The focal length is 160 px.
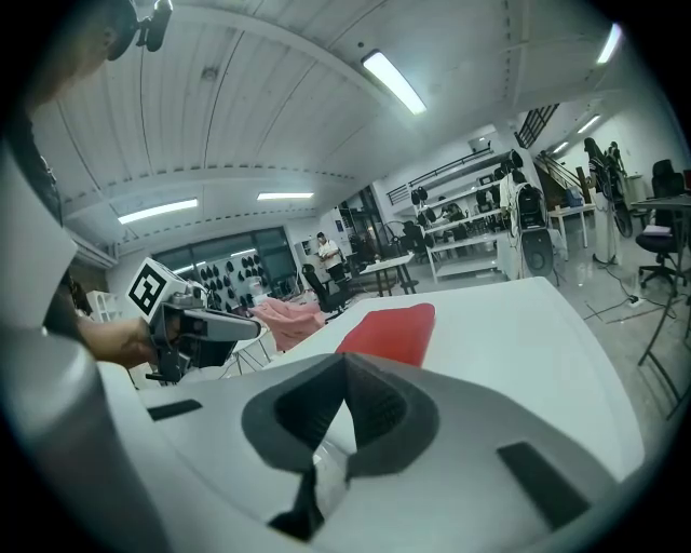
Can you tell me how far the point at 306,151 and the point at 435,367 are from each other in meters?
3.035

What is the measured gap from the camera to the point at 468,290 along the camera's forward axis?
520 millimetres

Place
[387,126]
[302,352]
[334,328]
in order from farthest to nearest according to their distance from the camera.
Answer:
1. [387,126]
2. [334,328]
3. [302,352]

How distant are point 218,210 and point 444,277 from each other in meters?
4.934

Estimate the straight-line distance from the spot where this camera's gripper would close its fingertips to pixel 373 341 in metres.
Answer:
0.293

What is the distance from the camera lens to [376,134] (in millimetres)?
2219

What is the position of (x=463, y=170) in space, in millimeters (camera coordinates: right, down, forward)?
(2019, -1750, 2100)

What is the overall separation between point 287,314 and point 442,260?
3537mm

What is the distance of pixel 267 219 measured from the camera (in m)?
4.151

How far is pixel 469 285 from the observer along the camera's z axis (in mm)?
2220

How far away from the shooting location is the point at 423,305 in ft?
1.465

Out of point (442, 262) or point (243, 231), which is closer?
point (442, 262)

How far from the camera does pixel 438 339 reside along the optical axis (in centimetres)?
34.2

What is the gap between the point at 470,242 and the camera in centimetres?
228.6

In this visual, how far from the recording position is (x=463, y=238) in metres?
2.401

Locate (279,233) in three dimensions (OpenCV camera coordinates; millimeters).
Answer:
(-1981, -1233, 4731)

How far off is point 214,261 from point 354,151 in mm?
4029

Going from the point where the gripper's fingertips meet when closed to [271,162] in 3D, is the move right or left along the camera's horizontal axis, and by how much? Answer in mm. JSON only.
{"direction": "left", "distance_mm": 1157}

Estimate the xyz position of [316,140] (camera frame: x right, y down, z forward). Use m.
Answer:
(-0.408, -2.024, 2.058)

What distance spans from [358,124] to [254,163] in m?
1.694

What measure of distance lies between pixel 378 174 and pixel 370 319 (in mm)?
4355

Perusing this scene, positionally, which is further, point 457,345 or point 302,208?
point 302,208

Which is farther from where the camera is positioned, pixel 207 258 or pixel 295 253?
pixel 295 253

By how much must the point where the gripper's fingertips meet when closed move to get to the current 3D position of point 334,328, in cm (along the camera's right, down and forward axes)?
(-3.1, 16.4, 51.9)

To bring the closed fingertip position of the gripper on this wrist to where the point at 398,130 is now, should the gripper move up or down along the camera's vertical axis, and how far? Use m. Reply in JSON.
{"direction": "up", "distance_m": 2.528}

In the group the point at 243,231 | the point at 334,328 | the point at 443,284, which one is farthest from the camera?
the point at 243,231

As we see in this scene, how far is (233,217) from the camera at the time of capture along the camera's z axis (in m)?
3.499
